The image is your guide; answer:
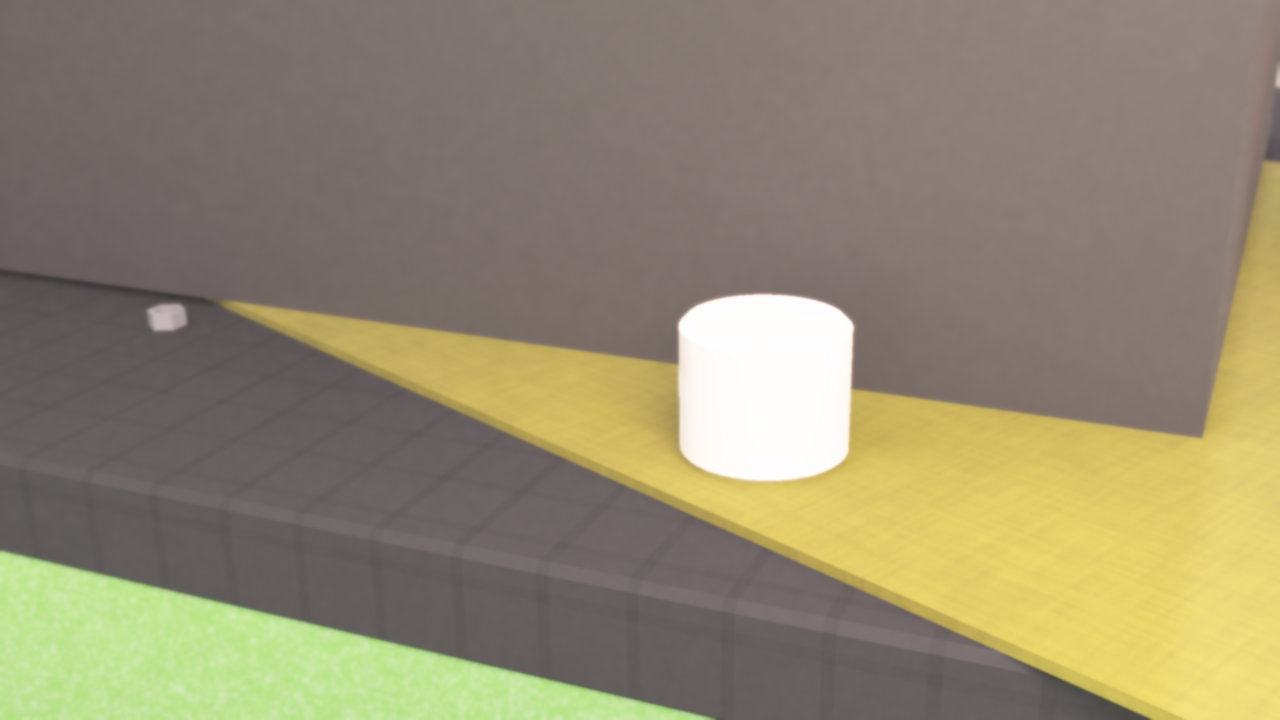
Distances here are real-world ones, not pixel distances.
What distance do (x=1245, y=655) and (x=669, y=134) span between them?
18.6cm

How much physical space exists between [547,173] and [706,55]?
0.184ft

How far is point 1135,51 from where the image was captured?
30.6 cm

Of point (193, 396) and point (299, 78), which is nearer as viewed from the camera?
point (193, 396)

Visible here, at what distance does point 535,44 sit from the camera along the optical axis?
1.202ft

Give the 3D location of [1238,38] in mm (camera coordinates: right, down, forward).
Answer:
(125, -67, 297)

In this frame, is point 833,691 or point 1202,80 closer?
point 833,691

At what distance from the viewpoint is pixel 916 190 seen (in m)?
0.336

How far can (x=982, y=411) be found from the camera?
0.344 meters

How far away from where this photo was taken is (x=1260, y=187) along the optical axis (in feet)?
1.835

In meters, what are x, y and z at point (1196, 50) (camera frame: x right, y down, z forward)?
(0.118, -0.066, 0.301)

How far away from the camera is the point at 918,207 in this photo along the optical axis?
1.107ft

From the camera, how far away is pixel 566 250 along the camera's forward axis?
382mm

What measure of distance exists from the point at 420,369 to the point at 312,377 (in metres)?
0.030

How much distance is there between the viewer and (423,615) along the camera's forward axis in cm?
29.6

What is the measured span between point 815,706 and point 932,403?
0.109m
